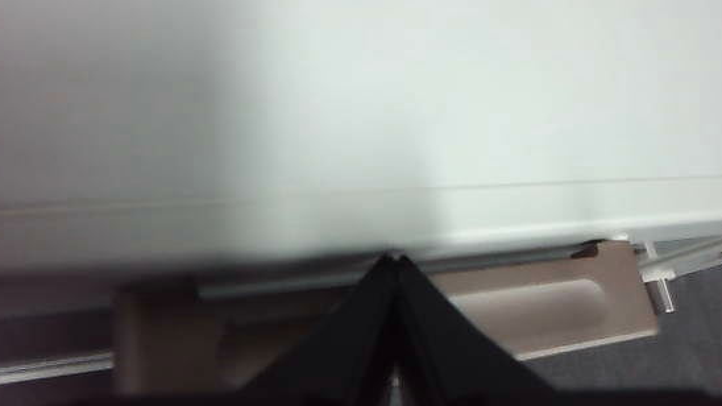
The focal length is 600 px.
**Question:** To swap the places of the single point at (x=394, y=274) and the handle at (x=528, y=302), which way in the image must the handle at (x=528, y=302) move, left or right?
A. left
B. right
**Answer:** A.

**Question:** Sweeping your gaze from the left side of the picture, which of the single point at (x=394, y=274) or the handle at (x=528, y=302) would you notice earlier?
A. the handle
B. the single point
**Answer:** B.

